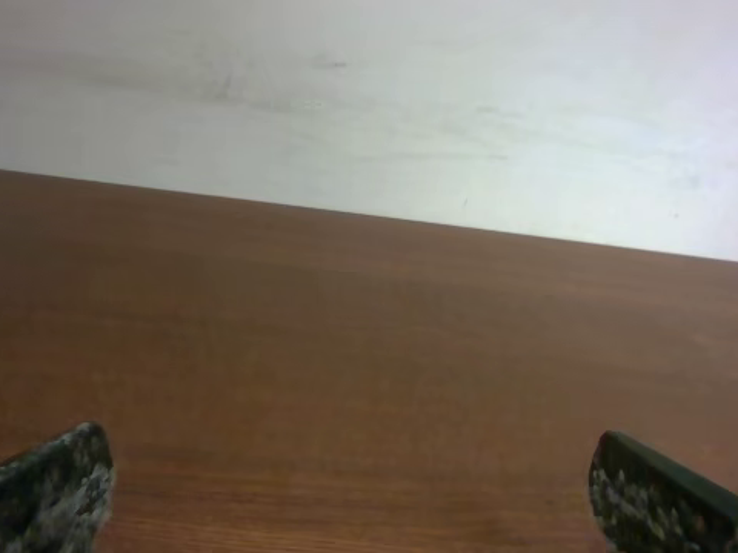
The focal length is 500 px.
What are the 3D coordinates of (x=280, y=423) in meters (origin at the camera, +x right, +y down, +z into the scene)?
(-0.057, 0.094, 0.320)

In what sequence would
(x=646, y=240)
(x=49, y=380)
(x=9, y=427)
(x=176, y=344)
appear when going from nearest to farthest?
(x=9, y=427), (x=49, y=380), (x=176, y=344), (x=646, y=240)

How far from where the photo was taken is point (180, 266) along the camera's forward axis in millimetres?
468

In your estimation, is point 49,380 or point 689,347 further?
point 689,347

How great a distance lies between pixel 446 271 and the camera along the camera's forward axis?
529mm

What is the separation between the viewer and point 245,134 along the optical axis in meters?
0.584

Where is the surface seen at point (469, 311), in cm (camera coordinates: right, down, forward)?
(9.4, 3.2, 46.9)

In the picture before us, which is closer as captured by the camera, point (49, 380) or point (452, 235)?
point (49, 380)

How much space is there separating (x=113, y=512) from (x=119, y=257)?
0.907 feet

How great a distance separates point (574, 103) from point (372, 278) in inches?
12.10

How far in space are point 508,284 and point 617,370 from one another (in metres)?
0.139

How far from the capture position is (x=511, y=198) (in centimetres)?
61.9

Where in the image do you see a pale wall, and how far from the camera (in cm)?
(375,106), 56.8 cm

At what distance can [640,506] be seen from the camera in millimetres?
81

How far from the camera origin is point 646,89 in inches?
21.82

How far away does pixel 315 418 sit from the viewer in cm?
32.7

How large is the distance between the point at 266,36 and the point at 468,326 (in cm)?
37.2

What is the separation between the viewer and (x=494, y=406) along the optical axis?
0.361 m
